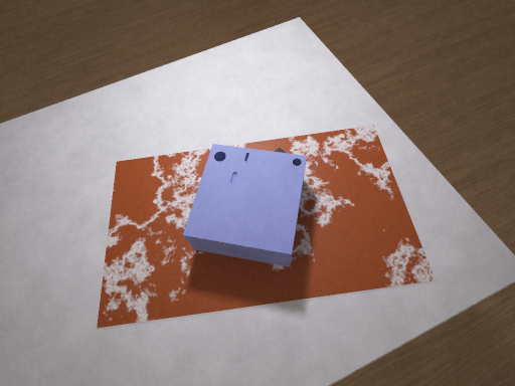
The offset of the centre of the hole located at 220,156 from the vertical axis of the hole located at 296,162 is 13.3 cm.
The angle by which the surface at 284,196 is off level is 0°.
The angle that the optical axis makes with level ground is 62°.
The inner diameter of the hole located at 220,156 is 2.1 cm.
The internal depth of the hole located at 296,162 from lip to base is 1.2 cm.
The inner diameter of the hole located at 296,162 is 1.5 cm.
